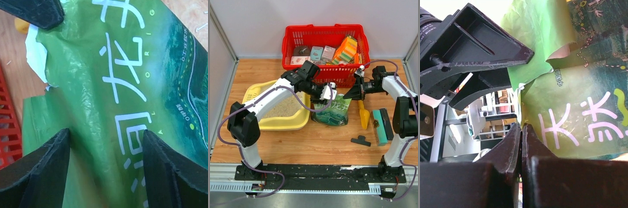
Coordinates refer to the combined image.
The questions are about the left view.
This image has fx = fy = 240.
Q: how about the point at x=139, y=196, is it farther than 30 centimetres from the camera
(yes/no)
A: No
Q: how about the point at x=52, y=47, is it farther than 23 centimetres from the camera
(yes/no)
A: No
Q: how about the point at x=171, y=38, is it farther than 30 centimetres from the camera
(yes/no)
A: No
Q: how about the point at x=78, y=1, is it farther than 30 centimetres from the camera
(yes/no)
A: No
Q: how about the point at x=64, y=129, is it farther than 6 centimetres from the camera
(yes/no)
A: Yes
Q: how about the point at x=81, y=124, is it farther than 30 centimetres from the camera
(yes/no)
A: No
